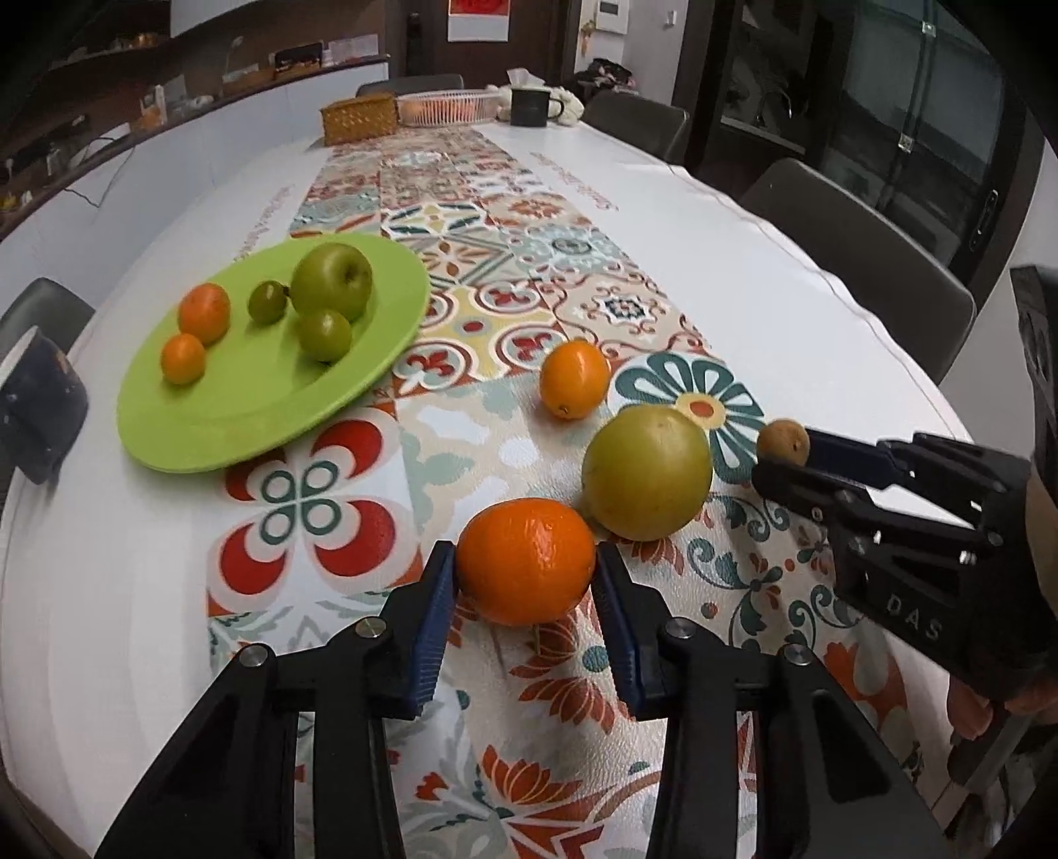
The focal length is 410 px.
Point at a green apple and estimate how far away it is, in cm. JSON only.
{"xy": [332, 275], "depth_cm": 18.3}
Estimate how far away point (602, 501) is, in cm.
13.6
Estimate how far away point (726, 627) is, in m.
0.133
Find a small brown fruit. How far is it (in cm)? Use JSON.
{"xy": [784, 439], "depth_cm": 14.8}
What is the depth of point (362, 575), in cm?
13.9
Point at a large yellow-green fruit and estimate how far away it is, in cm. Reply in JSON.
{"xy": [648, 463], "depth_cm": 12.6}
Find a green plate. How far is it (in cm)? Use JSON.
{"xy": [258, 395], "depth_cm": 18.1}
